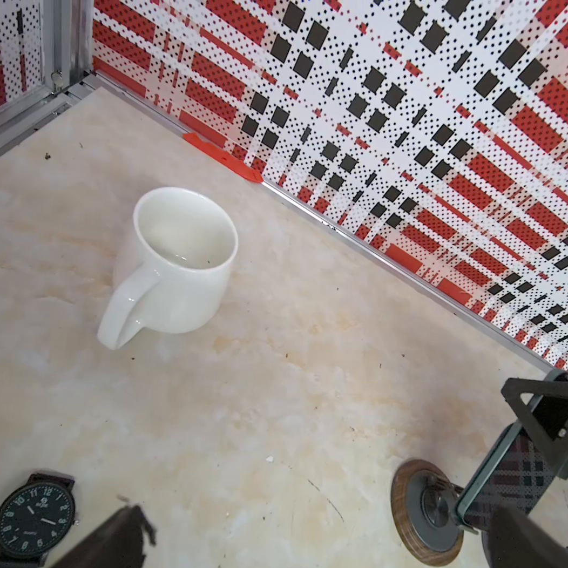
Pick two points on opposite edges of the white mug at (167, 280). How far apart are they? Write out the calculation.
True size ≈ 11.3 cm
Opposite edges: (153, 329), (195, 192)
Size in the image = √((195 − 153)² + (329 − 192)²) = 143 px
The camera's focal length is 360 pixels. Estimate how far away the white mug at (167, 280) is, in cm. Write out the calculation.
Depth = focal length × true size ÷ size in the image = 360 × 11.3 ÷ 143 = 28.4 cm
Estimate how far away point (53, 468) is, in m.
0.244
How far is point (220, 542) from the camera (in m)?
0.273
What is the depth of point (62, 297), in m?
0.298
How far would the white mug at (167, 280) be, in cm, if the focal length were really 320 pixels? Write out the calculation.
Depth = focal length × true size ÷ size in the image = 320 × 11.3 ÷ 143 = 25.3 cm
